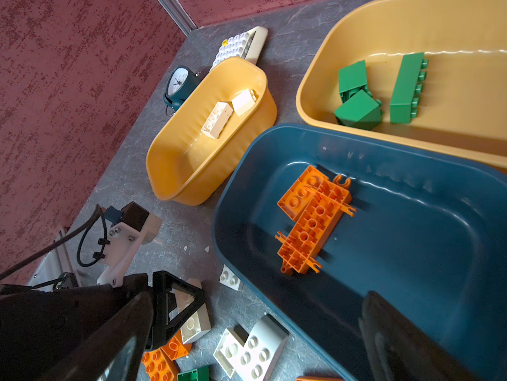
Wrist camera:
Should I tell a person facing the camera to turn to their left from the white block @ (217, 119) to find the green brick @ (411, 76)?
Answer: Yes.
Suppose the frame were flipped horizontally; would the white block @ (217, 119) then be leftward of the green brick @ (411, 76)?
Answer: No.
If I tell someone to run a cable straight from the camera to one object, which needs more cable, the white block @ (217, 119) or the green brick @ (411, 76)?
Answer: The white block.
